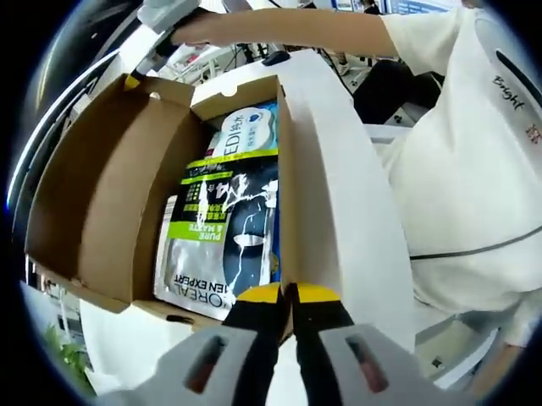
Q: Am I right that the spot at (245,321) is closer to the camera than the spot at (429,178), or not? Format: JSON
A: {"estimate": true}
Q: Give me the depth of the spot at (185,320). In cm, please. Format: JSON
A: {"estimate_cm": 10.0}
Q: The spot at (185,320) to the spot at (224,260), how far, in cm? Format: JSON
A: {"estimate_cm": 6.1}
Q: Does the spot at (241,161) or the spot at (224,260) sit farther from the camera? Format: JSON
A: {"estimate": "spot at (241,161)"}
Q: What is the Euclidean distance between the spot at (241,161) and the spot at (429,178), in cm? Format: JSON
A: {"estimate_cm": 22.3}
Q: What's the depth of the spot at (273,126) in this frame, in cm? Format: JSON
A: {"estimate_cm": 19.3}
